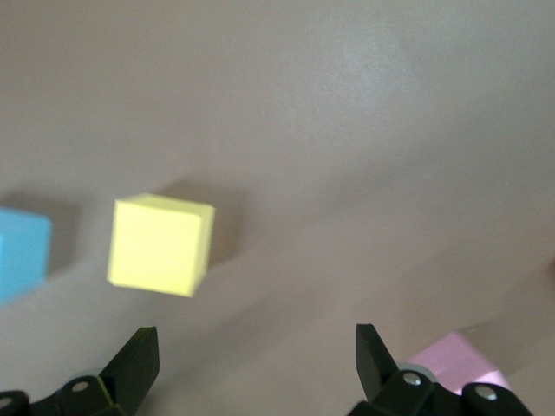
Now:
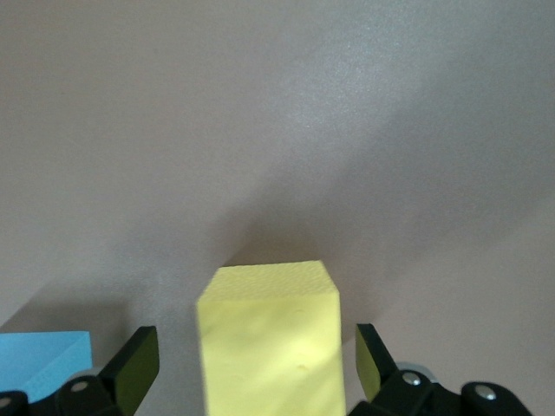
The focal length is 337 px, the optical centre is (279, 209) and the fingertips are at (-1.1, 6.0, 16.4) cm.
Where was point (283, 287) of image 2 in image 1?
[172, 207]
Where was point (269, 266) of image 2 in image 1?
[178, 200]
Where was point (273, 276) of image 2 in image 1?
[173, 202]
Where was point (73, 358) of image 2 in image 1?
[34, 232]
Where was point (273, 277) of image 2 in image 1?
[172, 203]
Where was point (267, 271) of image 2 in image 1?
[172, 200]
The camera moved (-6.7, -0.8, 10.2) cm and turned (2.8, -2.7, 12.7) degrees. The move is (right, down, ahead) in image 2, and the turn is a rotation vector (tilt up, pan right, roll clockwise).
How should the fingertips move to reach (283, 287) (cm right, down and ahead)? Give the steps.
Match in image 1: (172, 207)
Lens distortion: small
Without the rotation = (172, 207) rotated by (-2.8, 2.7, -12.7) degrees = (193, 245)
Shift in x = 193 - 283 = -90 px
Pixels from centre = 193 - 279 = -86 px
Depth = (focal length * move right - pixels from centre * move ahead) / shift = (337 * (-6.7) - (-86) * 10.2) / (-90) = (-2257.9 - (-877.2)) / (-90) = -1380.7 / (-90) = 15.3 cm
Right of the camera = (x - centre x) * depth / focal length = (283 - 279) * 15.3 / 337 = 0.2 cm
Down from the camera = (y - centre y) * depth / focal length = (287 - 209) * 15.3 / 337 = 3.5 cm
From the fingertips = (right, down, depth) - fingertips = (0.2, 3.5, 15.3) - (-1.1, 6.0, 16.4) = (1.3, -2.5, -1.1) cm
Between the fingers? no
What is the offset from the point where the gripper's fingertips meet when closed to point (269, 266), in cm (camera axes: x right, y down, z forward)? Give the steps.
Match in image 1: (178, 200)
Lens distortion: small
Without the rotation = (178, 200) rotated by (-2.8, 2.7, -12.7) degrees = (197, 237)
Shift in x = 197 - 269 = -72 px
Pixels from centre = 197 - 279 = -82 px
Depth = (focal length * move right - pixels from centre * move ahead) / shift = (337 * (-6.7) - (-82) * 10.2) / (-72) = (-2257.9 - (-836.4)) / (-72) = -1421.5 / (-72) = 19.7 cm
Right of the camera = (x - centre x) * depth / focal length = (269 - 279) * 19.7 / 337 = -0.6 cm
Down from the camera = (y - centre y) * depth / focal length = (266 - 209) * 19.7 / 337 = 3.3 cm
From the fingertips = (right, down, depth) - fingertips = (-0.6, 3.3, 19.7) - (-1.1, 6.0, 16.4) = (0.5, -2.7, 3.3) cm
Between the fingers? no
